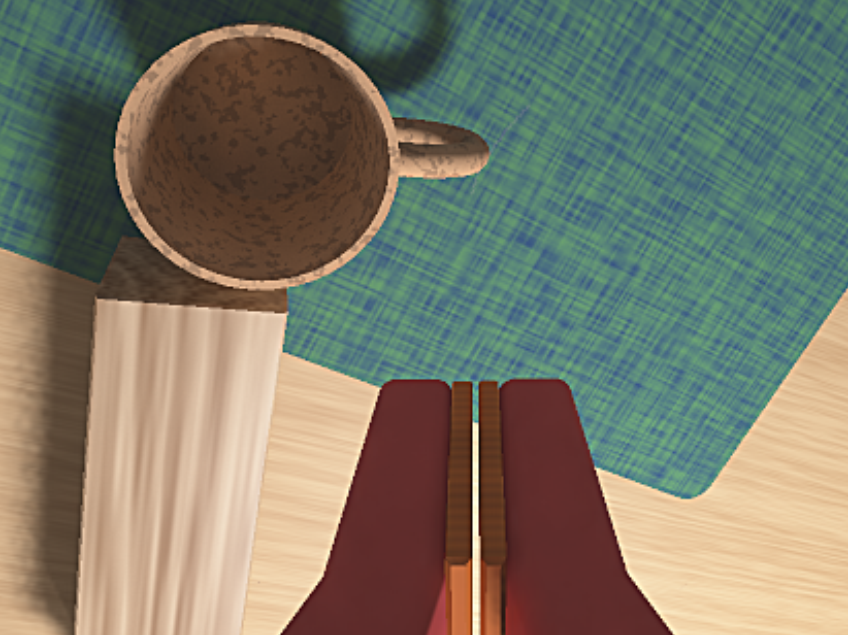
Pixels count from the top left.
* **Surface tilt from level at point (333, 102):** 0 deg
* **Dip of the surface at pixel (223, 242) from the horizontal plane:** 84 deg
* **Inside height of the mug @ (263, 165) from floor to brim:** 5.5 cm
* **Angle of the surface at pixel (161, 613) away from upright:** 90 deg
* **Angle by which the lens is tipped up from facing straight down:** 28 deg
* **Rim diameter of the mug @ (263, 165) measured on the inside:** 6.6 cm
